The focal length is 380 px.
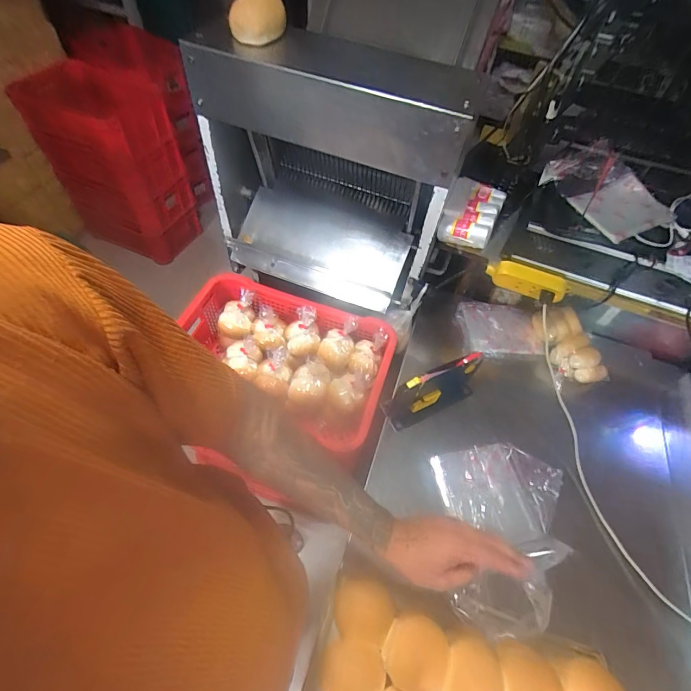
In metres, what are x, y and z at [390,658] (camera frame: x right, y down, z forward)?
(0.063, 0.432, 0.531)

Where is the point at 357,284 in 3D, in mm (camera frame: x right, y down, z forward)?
(32, -162, 1022)

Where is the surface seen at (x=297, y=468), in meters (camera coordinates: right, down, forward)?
(-0.056, 0.144, 0.451)

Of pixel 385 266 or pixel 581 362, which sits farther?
pixel 385 266

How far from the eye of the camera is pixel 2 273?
0.21m

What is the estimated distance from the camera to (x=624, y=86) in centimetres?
68.6

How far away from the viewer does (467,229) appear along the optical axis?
0.82 meters

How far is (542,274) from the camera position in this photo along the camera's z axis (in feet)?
2.72

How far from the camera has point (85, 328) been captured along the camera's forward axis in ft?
0.79

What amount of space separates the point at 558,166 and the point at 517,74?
4.405 feet

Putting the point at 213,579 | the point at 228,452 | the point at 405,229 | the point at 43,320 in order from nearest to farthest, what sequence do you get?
the point at 43,320, the point at 213,579, the point at 228,452, the point at 405,229

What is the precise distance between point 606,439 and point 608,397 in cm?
12.1

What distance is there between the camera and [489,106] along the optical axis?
1.78m

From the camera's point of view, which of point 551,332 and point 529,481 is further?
point 551,332

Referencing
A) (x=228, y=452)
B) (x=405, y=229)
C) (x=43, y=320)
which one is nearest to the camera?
(x=43, y=320)

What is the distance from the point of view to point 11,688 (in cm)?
19.2

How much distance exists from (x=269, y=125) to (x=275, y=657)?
86.0 cm

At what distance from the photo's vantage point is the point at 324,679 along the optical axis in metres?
0.53

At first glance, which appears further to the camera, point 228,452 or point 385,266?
point 385,266

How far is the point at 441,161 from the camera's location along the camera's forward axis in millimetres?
677

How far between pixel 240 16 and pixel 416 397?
0.79 meters

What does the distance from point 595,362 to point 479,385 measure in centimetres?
28.0

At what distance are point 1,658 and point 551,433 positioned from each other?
1.10 metres
